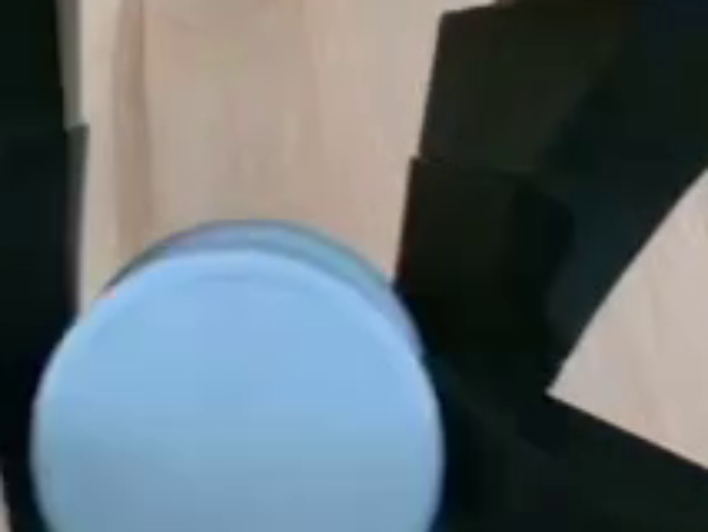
Input: Which one is deeper in the image, pixel (177, 364) or pixel (523, 131)?
Output: pixel (523, 131)
Input: Which one is deeper in the image, pixel (350, 314) or pixel (450, 177)?
Output: pixel (450, 177)
Input: What's the camera's distance to pixel (593, 171), in cm?
Output: 11
Input: Estimate how far from the lens pixel (533, 360) is. I need it in cm.
Output: 11
Input: In this photo, does pixel (573, 31) lie less than 5 cm from the point the shot was taken from?
Output: Nope
